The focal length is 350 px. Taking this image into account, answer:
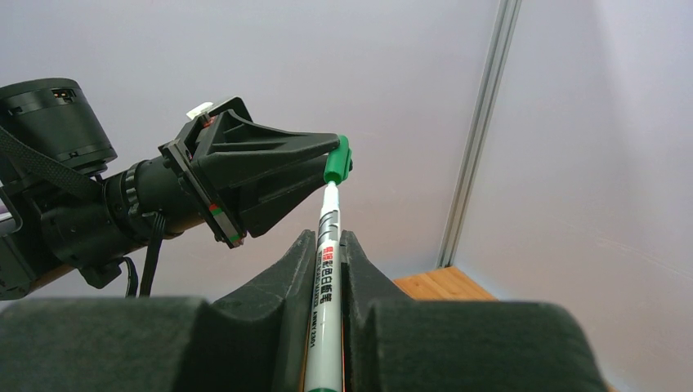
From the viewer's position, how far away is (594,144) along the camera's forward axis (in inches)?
25.34

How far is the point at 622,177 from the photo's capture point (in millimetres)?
607

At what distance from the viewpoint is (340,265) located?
0.113m

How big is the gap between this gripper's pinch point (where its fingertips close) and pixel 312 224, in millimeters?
602

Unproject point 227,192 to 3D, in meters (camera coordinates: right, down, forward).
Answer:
(-0.072, -0.001, 0.218)

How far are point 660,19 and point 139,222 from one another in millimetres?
771

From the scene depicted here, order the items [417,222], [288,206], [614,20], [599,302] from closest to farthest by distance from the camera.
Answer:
1. [288,206]
2. [614,20]
3. [599,302]
4. [417,222]

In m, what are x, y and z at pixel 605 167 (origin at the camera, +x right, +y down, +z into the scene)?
(0.475, -0.048, 0.630)

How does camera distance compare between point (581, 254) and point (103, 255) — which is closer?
point (103, 255)

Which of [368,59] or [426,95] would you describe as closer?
[368,59]

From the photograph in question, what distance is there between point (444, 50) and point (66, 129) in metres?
0.700

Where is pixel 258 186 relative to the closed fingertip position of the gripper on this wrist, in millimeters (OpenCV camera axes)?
(-48, -24, 75)

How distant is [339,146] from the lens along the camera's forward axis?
8.39 inches

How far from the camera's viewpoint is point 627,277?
608mm

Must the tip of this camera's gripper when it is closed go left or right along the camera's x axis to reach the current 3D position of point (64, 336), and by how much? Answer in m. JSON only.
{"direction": "left", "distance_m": 0.020}

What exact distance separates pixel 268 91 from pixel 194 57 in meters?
0.126

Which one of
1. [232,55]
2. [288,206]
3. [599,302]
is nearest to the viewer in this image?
[288,206]

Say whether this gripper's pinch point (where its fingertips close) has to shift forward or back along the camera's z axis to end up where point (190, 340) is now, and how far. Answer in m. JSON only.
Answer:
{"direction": "back", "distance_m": 0.114}

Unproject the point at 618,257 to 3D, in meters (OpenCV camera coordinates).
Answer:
(0.490, 0.114, 0.620)

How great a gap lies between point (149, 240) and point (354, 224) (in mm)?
588

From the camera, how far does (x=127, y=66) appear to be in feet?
1.658

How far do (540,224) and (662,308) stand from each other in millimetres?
236

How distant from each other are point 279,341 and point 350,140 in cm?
67.0

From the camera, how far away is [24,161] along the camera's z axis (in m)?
0.212

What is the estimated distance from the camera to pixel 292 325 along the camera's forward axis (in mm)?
77

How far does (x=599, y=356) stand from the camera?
2.143 ft

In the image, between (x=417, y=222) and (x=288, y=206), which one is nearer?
(x=288, y=206)
